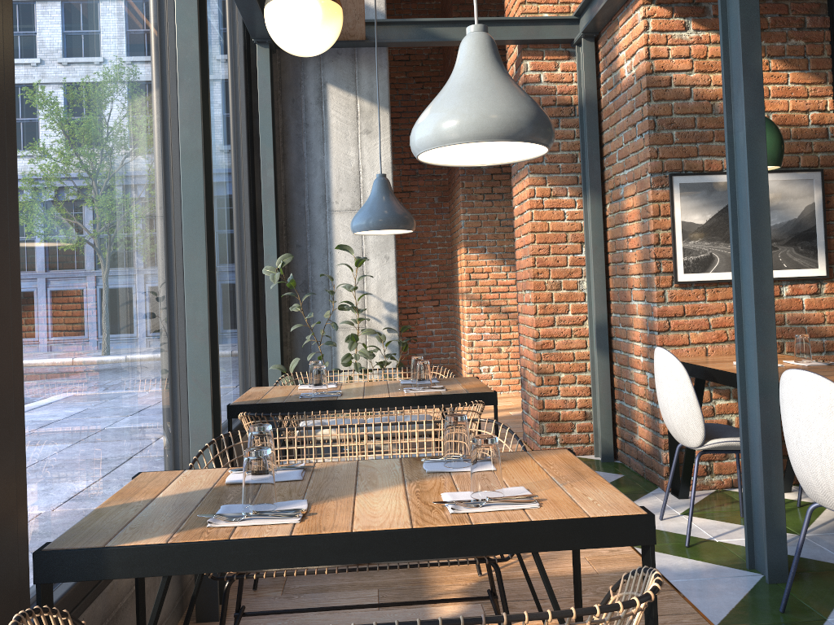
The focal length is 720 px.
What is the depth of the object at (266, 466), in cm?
165.1
